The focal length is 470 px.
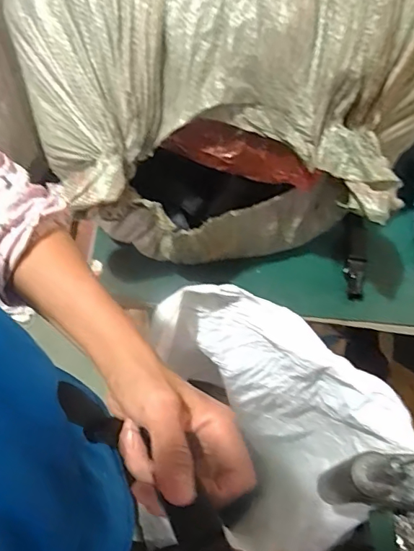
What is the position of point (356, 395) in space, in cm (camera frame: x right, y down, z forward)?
(18.9, 15.5, 58.1)

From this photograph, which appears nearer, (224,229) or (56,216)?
(56,216)

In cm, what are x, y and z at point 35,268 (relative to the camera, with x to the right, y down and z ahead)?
(-12.1, -0.2, 33.4)

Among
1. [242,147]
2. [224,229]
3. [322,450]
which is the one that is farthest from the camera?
[322,450]

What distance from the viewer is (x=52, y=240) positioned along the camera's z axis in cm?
34.5

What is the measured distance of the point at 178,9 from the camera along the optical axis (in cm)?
47.8

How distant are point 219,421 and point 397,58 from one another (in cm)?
40.4

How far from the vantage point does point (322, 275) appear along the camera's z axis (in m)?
0.65

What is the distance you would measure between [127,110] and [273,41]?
15.0 centimetres

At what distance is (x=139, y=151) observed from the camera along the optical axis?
533 millimetres

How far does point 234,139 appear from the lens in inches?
20.97

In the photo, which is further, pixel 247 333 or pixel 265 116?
pixel 247 333

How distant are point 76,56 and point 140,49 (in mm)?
68

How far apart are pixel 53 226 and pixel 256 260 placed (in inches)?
14.49

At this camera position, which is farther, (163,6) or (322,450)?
(322,450)

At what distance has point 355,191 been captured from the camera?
1.691 ft

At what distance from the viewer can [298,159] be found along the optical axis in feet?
1.73

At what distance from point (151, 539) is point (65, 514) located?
0.96m

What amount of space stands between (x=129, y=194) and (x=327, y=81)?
0.732 ft

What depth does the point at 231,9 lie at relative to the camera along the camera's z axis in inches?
18.59

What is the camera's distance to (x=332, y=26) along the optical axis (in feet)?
1.57

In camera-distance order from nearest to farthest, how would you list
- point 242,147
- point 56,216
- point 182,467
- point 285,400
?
point 182,467 < point 56,216 < point 242,147 < point 285,400

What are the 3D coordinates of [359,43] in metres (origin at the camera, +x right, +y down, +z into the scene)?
(0.131, -0.192, 0.475)
